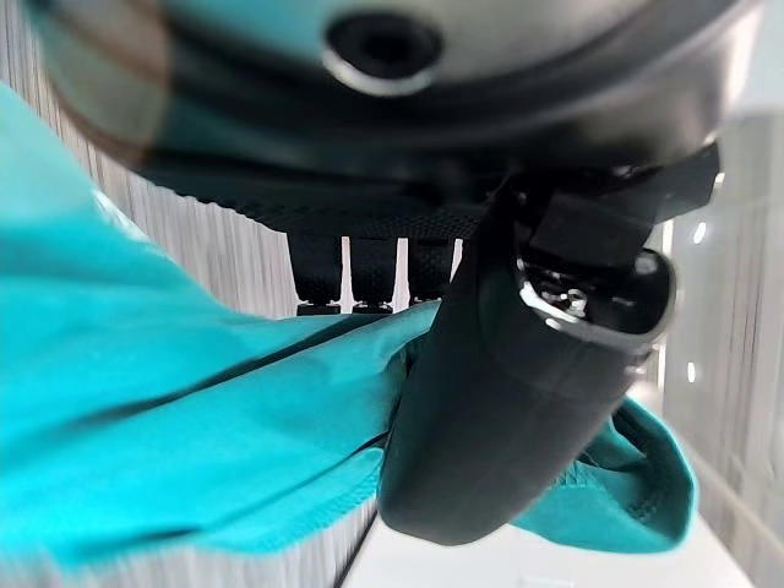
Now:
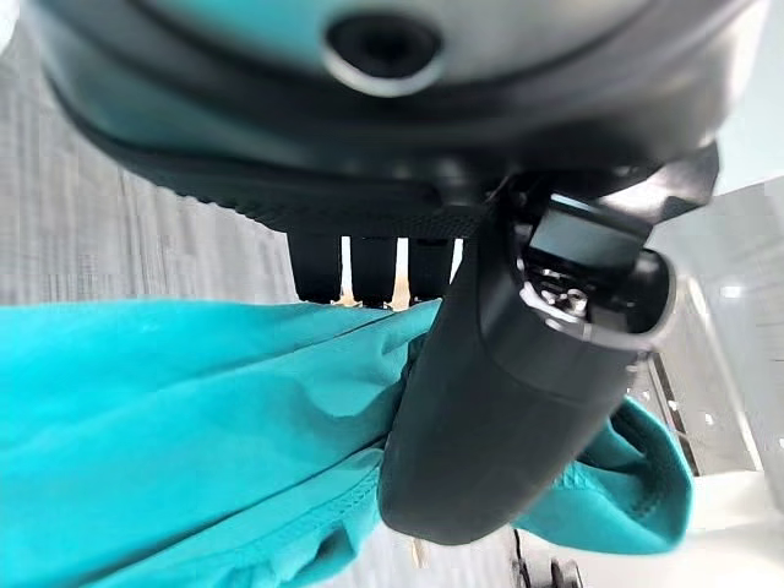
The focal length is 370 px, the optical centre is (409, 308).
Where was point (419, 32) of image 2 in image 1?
on the gripper
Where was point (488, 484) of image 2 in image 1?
on the gripper
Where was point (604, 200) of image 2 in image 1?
moved
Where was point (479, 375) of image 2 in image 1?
on the gripper
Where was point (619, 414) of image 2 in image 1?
on the gripper
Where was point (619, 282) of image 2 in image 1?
on the gripper
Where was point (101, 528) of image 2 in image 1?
out of view
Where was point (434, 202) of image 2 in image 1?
on the gripper
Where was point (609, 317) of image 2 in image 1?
on the gripper
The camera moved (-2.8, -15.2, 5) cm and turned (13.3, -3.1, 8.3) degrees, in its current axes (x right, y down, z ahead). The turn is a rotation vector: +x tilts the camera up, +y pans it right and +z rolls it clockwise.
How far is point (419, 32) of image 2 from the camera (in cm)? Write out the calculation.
Same point in image 1: it moves with the camera, so can't triangulate
Estimated depth ≈ 4.5 cm
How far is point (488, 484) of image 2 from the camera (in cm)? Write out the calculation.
Same point in image 1: it moves with the camera, so can't triangulate
Estimated depth ≈ 7.4 cm
